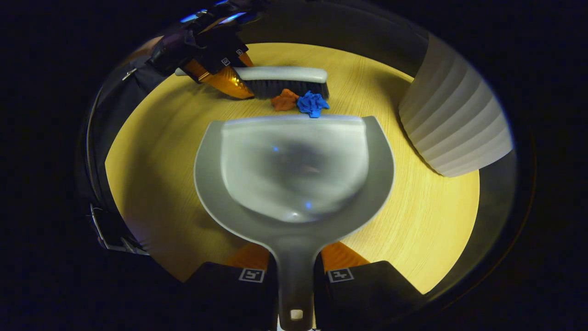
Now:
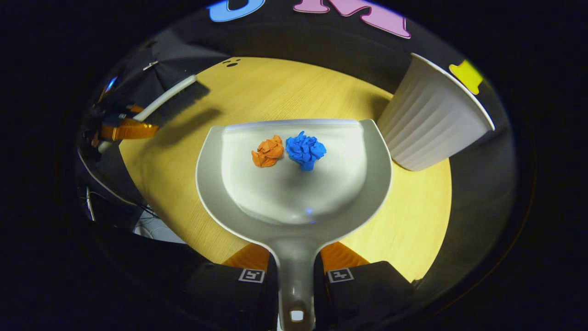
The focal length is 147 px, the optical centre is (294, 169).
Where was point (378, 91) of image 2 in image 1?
[398, 71]
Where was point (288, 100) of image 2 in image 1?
hidden
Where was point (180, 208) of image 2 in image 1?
[179, 226]
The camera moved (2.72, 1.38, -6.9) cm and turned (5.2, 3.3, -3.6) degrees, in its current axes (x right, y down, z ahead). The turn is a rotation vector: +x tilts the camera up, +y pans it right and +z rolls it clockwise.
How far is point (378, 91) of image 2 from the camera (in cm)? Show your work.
In image 1: (398, 71)
Lens distortion: too large to triangulate
Estimated depth ≈ 36.9 cm
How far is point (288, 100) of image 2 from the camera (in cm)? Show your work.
In image 1: hidden, so can't triangulate
Estimated depth ≈ 31.2 cm
